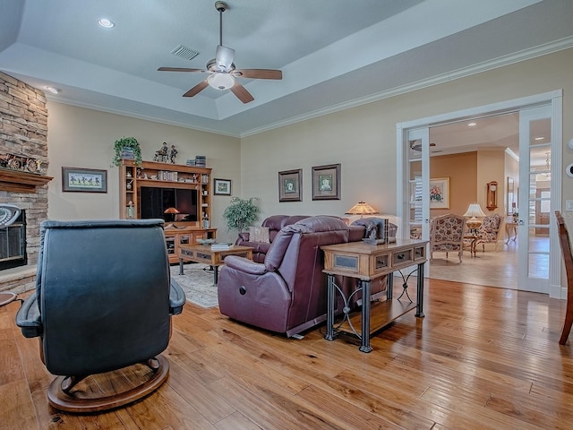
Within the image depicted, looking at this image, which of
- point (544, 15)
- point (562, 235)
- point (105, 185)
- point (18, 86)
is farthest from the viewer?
point (105, 185)

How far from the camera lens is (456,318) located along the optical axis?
3.11 metres

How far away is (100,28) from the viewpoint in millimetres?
3947

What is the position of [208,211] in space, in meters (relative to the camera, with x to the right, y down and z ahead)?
(-1.77, -0.07, 7.11)

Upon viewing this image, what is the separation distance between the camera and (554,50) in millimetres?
3709

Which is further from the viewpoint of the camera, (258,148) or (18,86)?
(258,148)

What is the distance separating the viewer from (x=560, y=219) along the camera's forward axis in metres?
2.41

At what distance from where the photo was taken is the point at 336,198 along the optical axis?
5.96m

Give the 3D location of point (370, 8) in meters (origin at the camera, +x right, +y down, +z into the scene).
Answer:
(0.96, -2.36, 3.61)

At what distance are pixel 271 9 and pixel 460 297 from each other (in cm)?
409

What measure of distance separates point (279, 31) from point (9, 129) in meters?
4.00

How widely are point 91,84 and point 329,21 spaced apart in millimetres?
3767

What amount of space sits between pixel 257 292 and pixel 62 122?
16.1 feet

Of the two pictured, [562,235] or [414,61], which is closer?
[562,235]

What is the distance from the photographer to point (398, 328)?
287 cm

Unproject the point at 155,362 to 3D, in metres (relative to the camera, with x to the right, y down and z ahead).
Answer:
(-0.89, 0.99, 2.13)

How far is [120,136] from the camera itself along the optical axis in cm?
596

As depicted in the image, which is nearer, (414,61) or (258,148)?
(414,61)

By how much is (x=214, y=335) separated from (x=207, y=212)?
4.71m

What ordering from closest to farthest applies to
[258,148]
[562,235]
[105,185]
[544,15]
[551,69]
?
1. [562,235]
2. [544,15]
3. [551,69]
4. [105,185]
5. [258,148]

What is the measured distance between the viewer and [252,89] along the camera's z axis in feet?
18.9

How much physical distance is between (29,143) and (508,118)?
8516 millimetres

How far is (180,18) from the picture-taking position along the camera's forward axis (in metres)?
3.74
